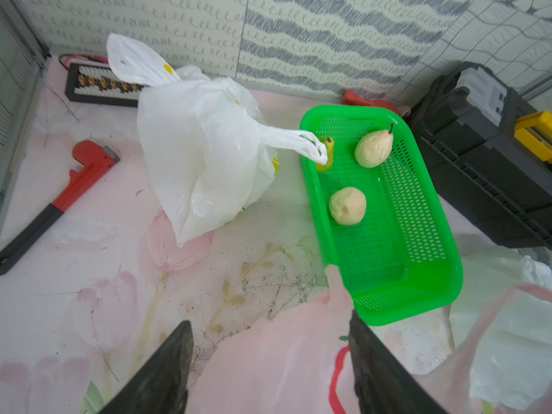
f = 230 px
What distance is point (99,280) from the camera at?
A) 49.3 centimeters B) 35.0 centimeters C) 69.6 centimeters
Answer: B) 35.0 centimeters
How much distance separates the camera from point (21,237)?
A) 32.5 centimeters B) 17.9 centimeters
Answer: A) 32.5 centimeters
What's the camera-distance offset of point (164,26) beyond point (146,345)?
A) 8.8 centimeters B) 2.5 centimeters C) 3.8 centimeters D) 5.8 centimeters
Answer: A) 8.8 centimeters
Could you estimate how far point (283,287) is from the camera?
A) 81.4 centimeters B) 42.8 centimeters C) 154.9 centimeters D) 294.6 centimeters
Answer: B) 42.8 centimeters
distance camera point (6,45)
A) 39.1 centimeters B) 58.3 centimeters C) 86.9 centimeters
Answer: A) 39.1 centimeters
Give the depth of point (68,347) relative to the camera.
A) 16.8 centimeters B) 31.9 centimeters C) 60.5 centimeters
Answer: B) 31.9 centimeters
